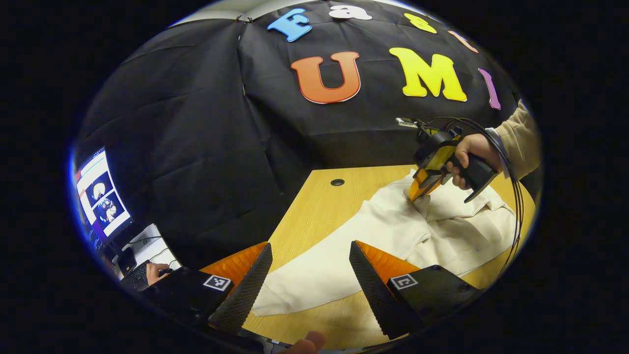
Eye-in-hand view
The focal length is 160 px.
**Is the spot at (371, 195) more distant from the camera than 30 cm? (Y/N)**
Y

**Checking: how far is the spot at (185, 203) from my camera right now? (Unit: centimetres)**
Approximately 53 cm.

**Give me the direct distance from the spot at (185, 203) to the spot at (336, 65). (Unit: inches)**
37 in

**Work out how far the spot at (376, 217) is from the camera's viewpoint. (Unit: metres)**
Roughly 0.36 m.

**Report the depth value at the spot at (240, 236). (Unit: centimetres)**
Roughly 74 cm from the viewpoint.

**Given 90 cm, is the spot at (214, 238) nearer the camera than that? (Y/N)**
Y

